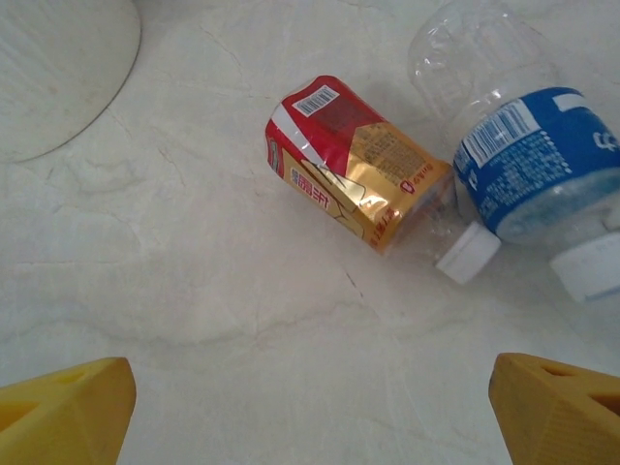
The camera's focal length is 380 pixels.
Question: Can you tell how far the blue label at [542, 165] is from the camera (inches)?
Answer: approx. 6.2 in

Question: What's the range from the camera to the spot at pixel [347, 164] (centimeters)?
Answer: approx. 18.8 cm

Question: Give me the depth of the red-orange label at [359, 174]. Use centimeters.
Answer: approx. 18.6 cm

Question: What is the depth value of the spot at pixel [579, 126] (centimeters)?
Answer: approx. 15.8 cm

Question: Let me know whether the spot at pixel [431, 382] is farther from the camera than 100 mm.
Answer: yes

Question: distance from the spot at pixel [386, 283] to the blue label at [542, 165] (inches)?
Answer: approx. 3.9 in

